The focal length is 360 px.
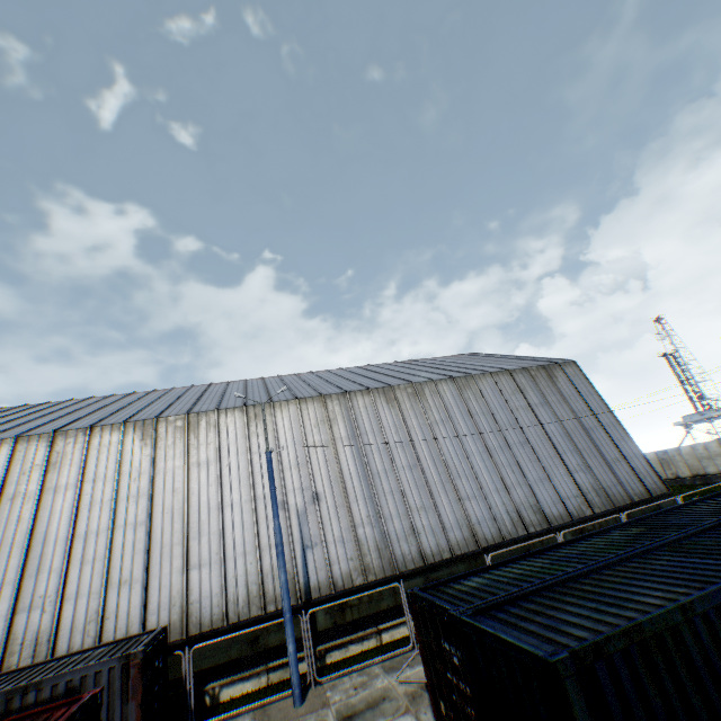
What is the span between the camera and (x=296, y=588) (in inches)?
593

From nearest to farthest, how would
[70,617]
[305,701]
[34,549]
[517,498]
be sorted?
1. [305,701]
2. [70,617]
3. [34,549]
4. [517,498]

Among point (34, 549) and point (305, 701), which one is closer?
point (305, 701)

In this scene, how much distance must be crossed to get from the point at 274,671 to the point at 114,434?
12651 mm

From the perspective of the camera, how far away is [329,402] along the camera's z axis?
20812 millimetres

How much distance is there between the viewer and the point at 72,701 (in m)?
6.91

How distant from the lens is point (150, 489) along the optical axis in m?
16.4

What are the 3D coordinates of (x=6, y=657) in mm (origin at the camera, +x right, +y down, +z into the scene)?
(-12308, 10312, 12523)

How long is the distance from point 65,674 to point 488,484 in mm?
17693

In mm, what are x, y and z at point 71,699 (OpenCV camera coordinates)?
(-5542, 6493, 6914)

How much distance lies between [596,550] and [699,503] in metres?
5.76

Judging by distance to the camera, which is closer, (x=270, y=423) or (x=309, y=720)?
(x=309, y=720)

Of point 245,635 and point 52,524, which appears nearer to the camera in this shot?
point 245,635

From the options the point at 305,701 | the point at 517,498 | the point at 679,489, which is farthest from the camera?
the point at 679,489

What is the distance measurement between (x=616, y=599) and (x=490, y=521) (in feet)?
43.7

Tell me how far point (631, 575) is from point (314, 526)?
12.8 meters

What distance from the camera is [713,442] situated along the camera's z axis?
33094 mm

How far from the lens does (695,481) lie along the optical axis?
114 ft

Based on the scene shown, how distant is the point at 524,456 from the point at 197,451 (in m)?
17.9

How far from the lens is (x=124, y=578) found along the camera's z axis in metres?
14.4

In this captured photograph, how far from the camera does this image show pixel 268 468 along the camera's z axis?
13602mm

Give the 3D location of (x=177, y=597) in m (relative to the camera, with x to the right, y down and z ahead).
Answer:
(-7.26, 9.41, 14.30)

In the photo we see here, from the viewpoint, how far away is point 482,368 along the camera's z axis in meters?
26.2
